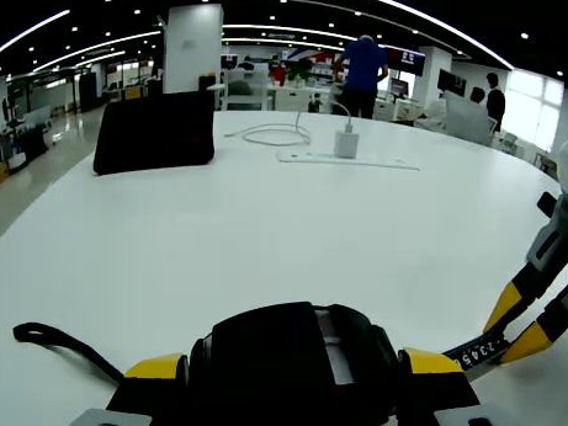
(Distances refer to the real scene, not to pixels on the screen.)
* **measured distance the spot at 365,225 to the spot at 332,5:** 5.24 m
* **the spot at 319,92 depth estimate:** 3.13 m
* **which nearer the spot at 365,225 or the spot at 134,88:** The spot at 365,225
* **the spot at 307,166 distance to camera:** 0.45 m
